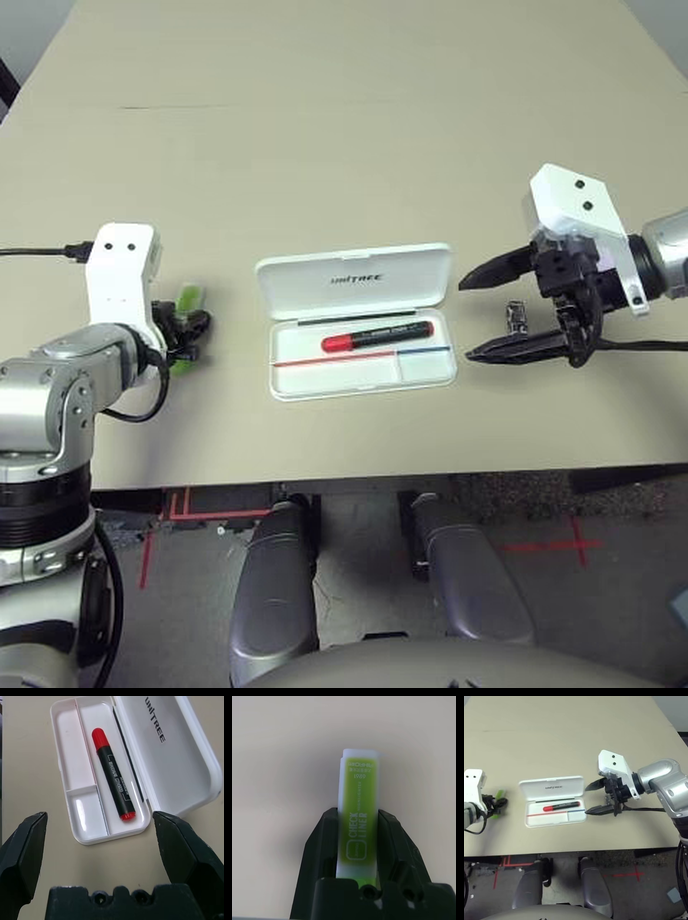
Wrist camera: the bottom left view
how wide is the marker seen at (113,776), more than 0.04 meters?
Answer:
no
